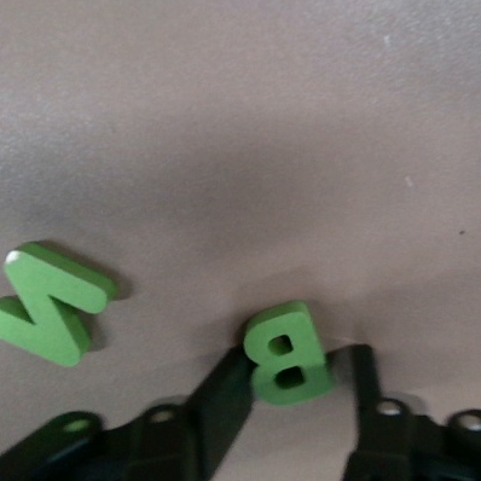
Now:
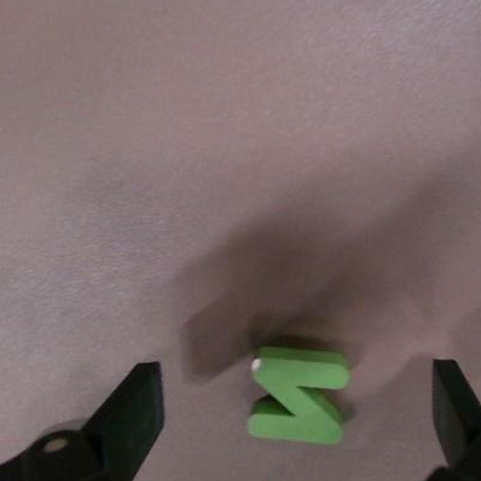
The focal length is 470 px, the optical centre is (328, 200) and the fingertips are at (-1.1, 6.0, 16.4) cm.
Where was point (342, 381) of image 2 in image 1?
[98, 307]
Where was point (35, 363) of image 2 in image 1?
out of view
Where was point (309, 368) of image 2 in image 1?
[69, 281]
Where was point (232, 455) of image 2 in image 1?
out of view
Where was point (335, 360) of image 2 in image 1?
[100, 283]
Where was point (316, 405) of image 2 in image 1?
[61, 321]
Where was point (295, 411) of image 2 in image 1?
[36, 320]
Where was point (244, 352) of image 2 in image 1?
[8, 240]
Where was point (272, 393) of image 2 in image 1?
[19, 293]
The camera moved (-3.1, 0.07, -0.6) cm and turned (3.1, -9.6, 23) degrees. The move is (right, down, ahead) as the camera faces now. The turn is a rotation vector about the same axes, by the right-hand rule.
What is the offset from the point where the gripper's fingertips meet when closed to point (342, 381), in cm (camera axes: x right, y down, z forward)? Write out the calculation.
In image 1: (98, 307)
Lens distortion: small
With the camera's turn undone = (98, 307) rotated by (-3.1, 9.6, -23) degrees = (245, 390)
Disparity in x = 245 - 342 = -97 px
Pixels from centre = 245 - 328 = -83 px
Depth = (focal length * move right - pixels from centre * move ahead) / disparity = (470 * (-3.1) - (-83) * (-0.6)) / (-97) = (-1457 - 49.8) / (-97) = -1506.8 / (-97) = 15.5 cm
Right of the camera = (x - centre x) * depth / focal length = (342 - 328) * 15.5 / 470 = 0.5 cm
Down from the camera = (y - centre y) * depth / focal length = (381 - 200) * 15.5 / 470 = 6.0 cm
Offset = (right, down, depth) - fingertips = (0.5, 6.0, 15.5) - (-1.1, 6.0, 16.4) = (1.6, 0.0, -0.9) cm
Would closing now pinch that exact spot? yes
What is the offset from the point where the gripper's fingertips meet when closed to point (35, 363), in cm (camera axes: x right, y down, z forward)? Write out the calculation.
In image 1: out of view, so can't triangulate
Depth ≈ 16.4 cm
Right of the camera ≈ -10.4 cm
Down from the camera ≈ 5.8 cm
Offset = (right, down, depth) - fingertips = (-10.4, 5.8, 16.4) - (-1.1, 6.0, 16.4) = (-9.3, -0.2, 0.0) cm
Would closing now pinch that exact spot? no
